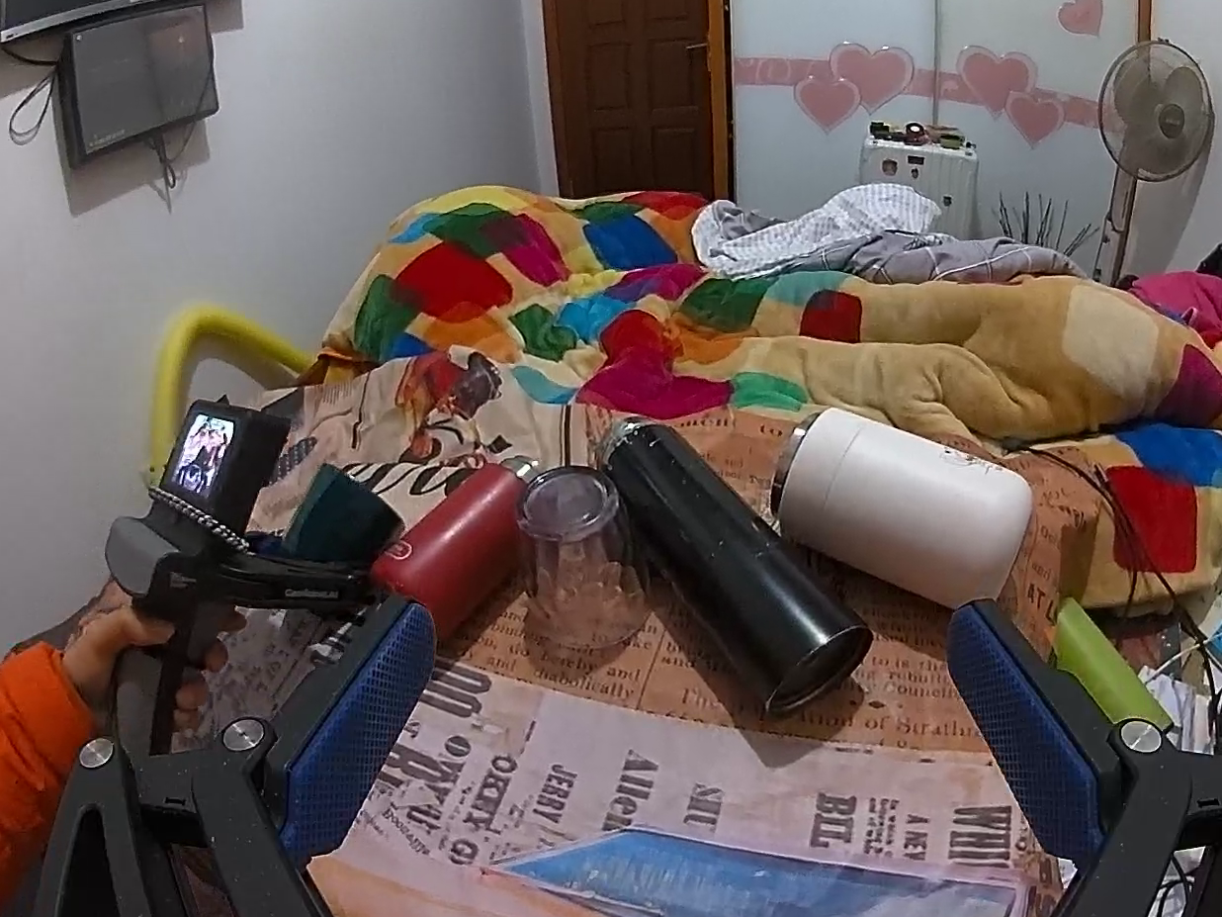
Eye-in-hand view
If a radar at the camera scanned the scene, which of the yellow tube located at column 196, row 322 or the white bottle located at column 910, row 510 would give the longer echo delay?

the yellow tube

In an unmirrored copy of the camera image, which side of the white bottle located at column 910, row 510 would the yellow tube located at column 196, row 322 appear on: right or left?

left

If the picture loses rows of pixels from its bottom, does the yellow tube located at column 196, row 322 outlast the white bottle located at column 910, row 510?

yes

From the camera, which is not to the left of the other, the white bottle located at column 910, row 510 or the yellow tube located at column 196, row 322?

the white bottle

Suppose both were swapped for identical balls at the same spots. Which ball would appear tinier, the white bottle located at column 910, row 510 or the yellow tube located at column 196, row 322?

the yellow tube

